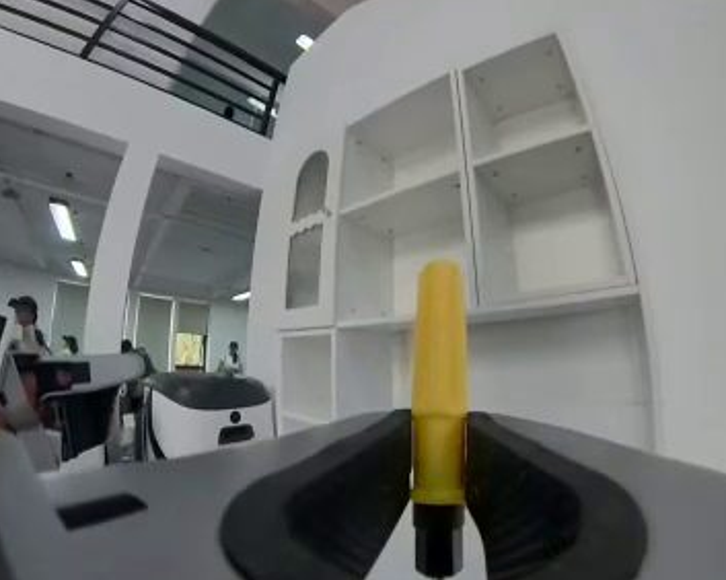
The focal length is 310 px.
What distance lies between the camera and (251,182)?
7.370ft

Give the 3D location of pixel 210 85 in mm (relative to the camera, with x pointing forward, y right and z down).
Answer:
(2343, -1404, -1704)

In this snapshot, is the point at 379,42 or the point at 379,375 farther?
the point at 379,42

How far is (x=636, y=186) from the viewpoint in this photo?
505 mm

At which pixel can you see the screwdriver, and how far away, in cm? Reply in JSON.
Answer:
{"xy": [437, 391], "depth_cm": 11.1}

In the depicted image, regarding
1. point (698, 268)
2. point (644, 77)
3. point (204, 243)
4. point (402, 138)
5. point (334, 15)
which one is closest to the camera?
point (698, 268)

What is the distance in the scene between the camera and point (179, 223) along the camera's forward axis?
10.566 ft

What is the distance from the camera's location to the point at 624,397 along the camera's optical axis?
20.46 inches

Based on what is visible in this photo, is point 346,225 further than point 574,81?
Yes

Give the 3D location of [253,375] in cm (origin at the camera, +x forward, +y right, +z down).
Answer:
(189.3, -67.0, 51.5)

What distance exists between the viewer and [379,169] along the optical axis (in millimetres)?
1040

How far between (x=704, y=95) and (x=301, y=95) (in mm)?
2359

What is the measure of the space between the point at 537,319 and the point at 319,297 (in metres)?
0.588

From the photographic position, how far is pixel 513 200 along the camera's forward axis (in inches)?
28.17

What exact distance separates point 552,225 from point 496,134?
34.0 cm

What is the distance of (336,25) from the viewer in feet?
6.593

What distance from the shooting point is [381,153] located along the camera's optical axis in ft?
3.465

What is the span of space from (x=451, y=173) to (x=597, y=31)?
70.9 centimetres
